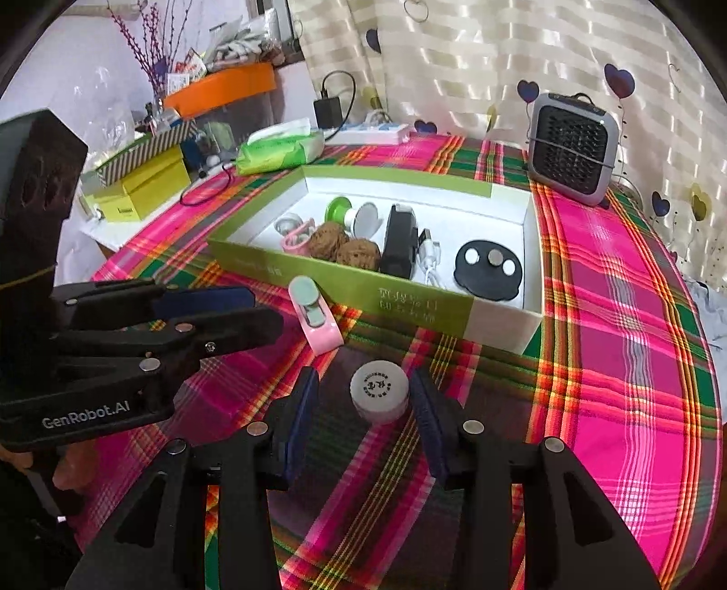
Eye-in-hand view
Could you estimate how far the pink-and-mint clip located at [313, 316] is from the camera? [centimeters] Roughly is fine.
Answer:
Roughly 15 cm.
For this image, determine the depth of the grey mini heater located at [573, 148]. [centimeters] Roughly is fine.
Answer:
The camera is 23 cm from the grey mini heater located at [573, 148].
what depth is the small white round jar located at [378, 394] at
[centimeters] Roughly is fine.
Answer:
12 cm.
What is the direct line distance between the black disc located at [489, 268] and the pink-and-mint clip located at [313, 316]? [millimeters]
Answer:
My estimate is 114 mm.
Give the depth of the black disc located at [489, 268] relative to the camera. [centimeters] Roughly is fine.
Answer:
Looks like 17 cm.
